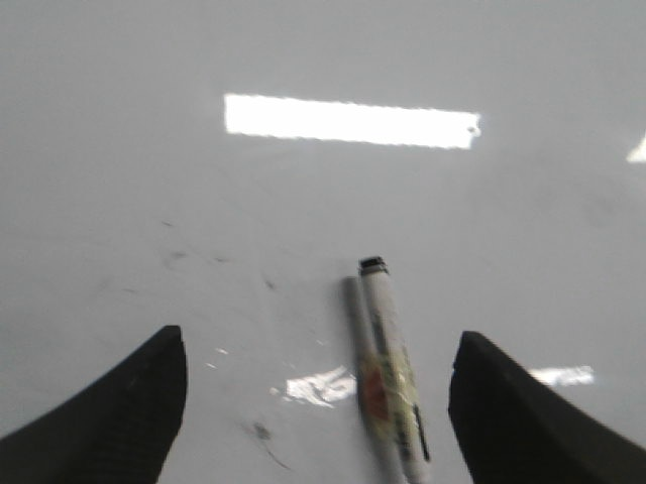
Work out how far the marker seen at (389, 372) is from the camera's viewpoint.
around 10.2 in
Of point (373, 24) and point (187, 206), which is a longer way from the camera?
point (373, 24)
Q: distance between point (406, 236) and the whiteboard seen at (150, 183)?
around 5.7 in
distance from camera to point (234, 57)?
around 11.5 in
